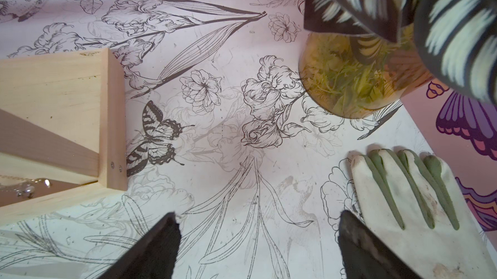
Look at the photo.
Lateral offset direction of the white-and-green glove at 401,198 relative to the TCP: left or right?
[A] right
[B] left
[A]
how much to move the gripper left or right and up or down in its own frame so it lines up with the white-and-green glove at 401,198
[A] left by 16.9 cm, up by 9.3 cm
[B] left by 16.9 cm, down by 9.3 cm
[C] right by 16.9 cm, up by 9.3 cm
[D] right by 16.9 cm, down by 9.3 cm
[D]
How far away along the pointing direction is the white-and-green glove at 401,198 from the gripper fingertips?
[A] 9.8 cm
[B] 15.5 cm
[A]
